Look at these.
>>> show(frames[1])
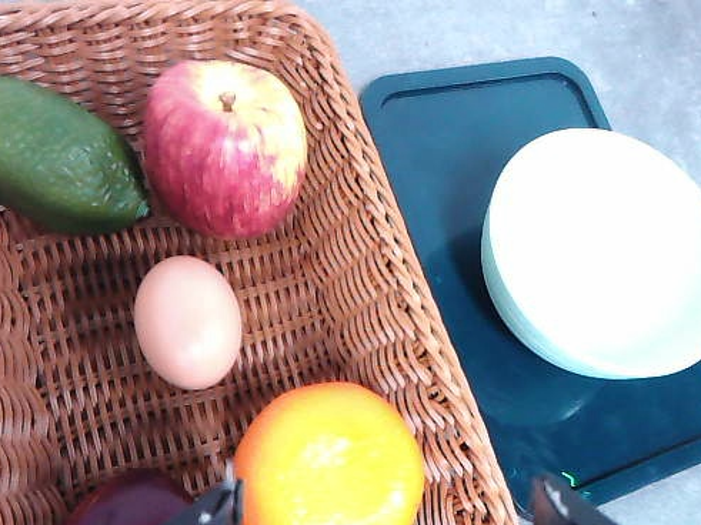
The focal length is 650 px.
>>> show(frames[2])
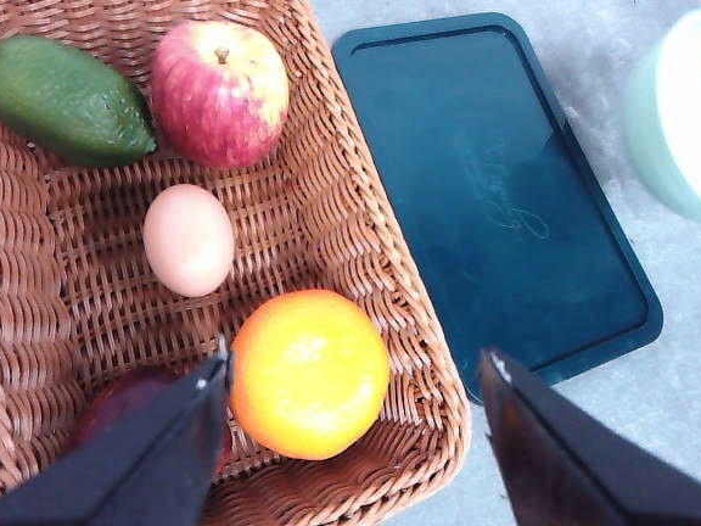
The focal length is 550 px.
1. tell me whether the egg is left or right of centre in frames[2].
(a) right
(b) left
b
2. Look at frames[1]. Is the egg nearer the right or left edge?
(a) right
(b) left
b
